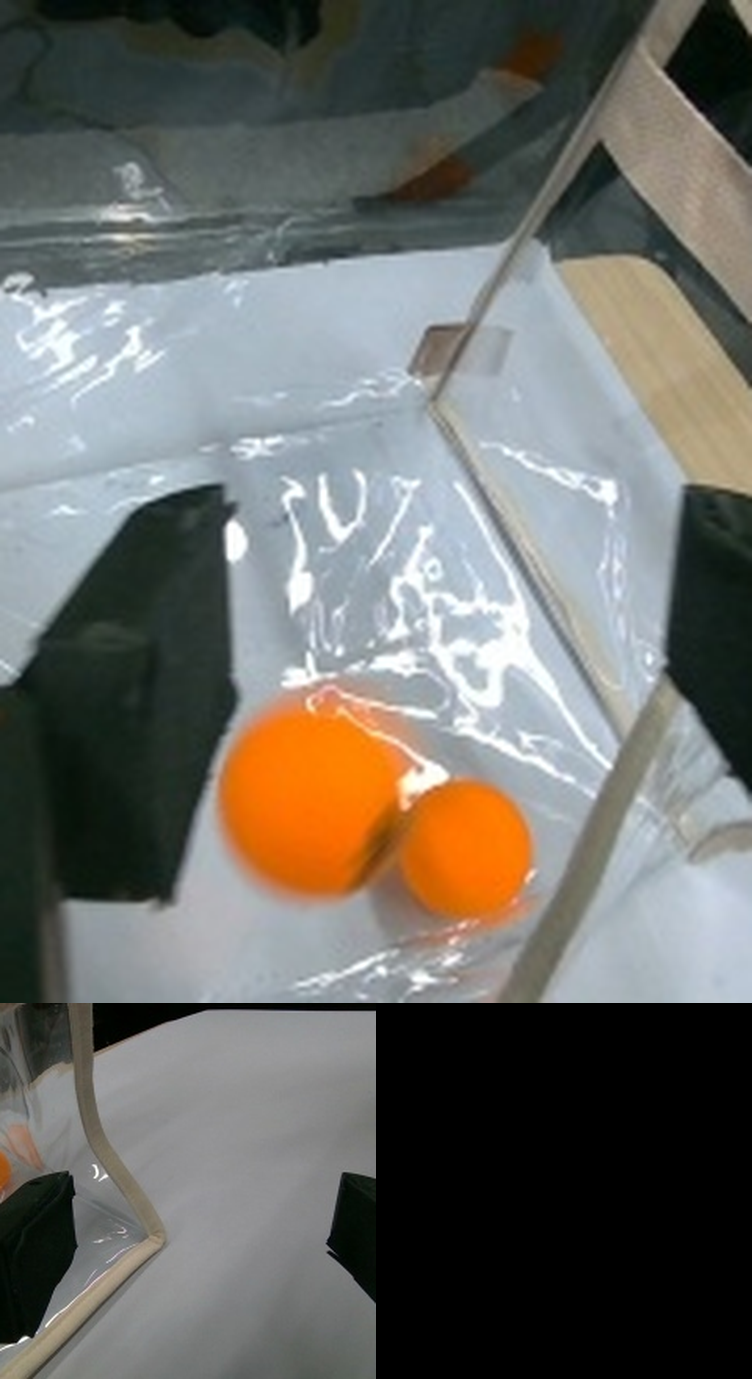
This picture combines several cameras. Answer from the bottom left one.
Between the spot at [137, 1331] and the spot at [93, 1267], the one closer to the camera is the spot at [137, 1331].
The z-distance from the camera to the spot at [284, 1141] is 27 cm.
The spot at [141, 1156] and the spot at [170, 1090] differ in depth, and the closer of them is the spot at [141, 1156].
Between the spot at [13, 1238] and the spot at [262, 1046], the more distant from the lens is the spot at [262, 1046].
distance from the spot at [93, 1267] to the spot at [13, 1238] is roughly 13 cm
